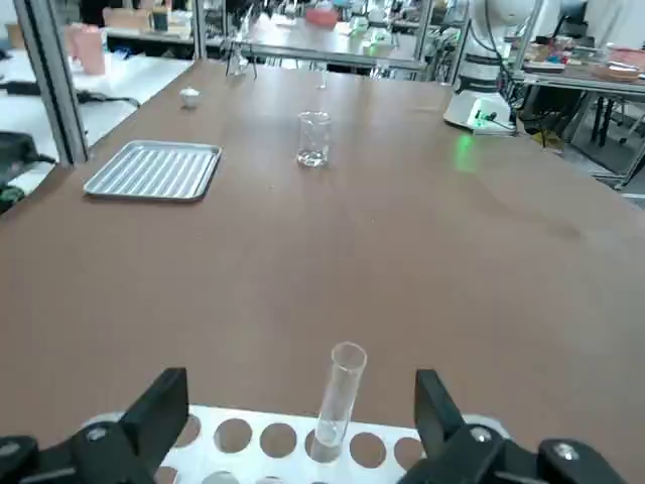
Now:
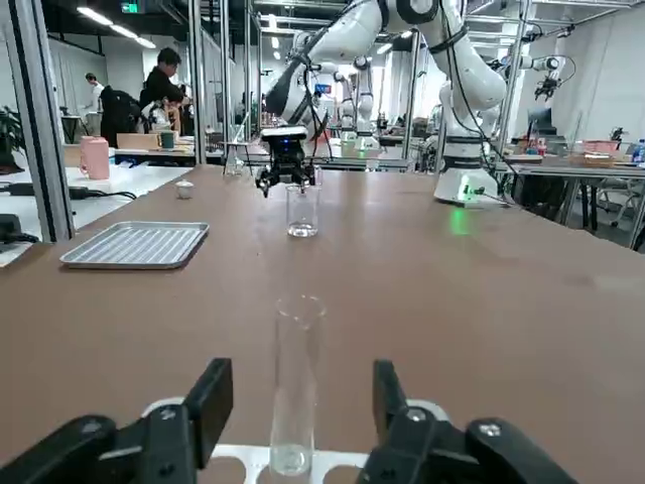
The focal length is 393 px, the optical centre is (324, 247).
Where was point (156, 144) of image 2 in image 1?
[148, 25]
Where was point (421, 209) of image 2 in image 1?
[430, 133]
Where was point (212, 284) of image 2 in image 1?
[230, 222]
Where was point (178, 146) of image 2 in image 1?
[173, 28]
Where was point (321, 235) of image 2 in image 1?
[331, 164]
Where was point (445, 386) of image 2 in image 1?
[435, 338]
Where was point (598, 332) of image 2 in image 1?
[571, 289]
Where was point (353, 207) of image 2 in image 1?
[361, 128]
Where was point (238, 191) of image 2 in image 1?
[244, 98]
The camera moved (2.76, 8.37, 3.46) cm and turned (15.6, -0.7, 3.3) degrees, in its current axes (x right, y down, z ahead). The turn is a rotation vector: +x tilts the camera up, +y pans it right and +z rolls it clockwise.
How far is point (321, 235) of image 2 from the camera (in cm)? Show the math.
In image 1: (331, 164)
Lens distortion: small
Corrected for the turn = (331, 164) rotated by (-15.6, 0.7, -3.3) degrees = (334, 272)
Parallax in y = 272 − 235 = 37 px
Pixels from centre = 272 − 247 = 25 px
Depth = (focal length × move down − pixels from centre × move ahead) ÷ parallax = (393 × 8.37 − 25 × 3.46) ÷ 37 = (3289.41 − 86.5) ÷ 37 = 3202.91 ÷ 37 = 86.6 cm
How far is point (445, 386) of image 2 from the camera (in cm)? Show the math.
In image 1: (435, 338)
Lens distortion: small
Corrected for the turn = (435, 338) rotated by (-15.6, 0.7, -3.3) degrees = (461, 454)
Parallax in y = 454 − 386 = 68 px
Pixels from centre = 454 − 247 = 207 px
Depth = (focal length × move down − pixels from centre × move ahead) ÷ parallax = (393 × 8.37 − 207 × 3.46) ÷ 68 = (3289.41 − 716.22) ÷ 68 = 2573.19 ÷ 68 = 37.8 cm
